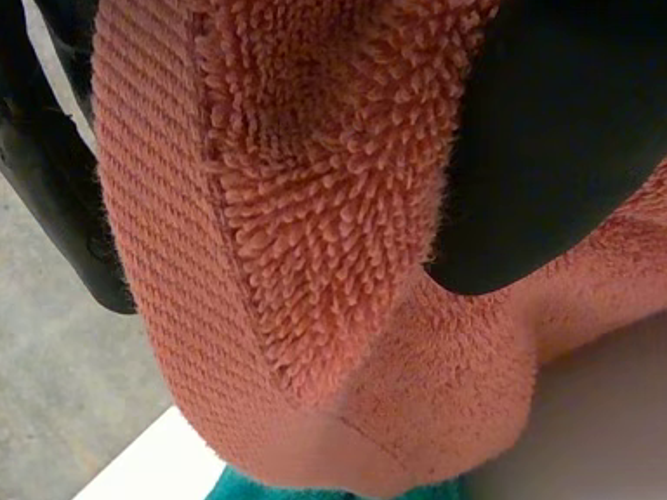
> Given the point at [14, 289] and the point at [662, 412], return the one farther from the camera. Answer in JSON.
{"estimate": "point at [14, 289]"}
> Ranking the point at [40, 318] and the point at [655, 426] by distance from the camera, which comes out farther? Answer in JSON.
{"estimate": "point at [40, 318]"}
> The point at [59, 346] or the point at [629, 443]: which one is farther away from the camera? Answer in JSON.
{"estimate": "point at [59, 346]"}
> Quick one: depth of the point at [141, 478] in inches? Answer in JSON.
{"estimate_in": 19.1}
